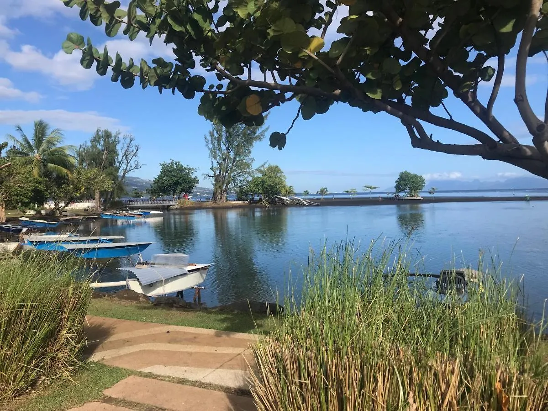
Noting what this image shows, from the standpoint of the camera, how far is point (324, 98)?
2.86 m

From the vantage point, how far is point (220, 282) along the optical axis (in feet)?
41.8

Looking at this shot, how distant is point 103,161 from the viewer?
161 ft

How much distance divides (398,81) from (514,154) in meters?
0.78

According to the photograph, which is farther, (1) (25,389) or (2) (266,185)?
(2) (266,185)

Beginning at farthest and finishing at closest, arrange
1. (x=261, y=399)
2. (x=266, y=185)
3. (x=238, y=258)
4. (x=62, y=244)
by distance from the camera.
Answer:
1. (x=266, y=185)
2. (x=238, y=258)
3. (x=62, y=244)
4. (x=261, y=399)

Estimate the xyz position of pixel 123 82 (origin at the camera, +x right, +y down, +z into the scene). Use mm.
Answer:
(-1197, -979, 2977)

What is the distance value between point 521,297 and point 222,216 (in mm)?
38373

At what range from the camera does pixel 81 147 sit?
5050 centimetres

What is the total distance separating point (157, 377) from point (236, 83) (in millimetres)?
2801

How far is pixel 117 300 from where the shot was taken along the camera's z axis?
8.27 metres

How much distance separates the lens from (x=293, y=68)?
2781 mm

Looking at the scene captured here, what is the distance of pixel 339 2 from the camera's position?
2.36m

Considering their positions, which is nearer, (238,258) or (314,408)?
(314,408)

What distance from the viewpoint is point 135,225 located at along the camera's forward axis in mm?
33719

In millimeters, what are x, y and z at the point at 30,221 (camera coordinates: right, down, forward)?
(-17587, 1170, 26922)

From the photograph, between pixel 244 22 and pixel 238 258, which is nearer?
pixel 244 22

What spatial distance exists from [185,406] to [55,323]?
138 centimetres

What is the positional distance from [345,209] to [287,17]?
48967 mm

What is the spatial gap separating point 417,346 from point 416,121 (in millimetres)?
1355

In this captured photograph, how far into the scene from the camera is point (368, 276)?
106 inches

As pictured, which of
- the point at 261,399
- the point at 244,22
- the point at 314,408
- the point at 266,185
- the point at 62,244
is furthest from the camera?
the point at 266,185

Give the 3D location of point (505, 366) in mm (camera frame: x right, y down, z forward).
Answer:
(1027, 712, 1653)
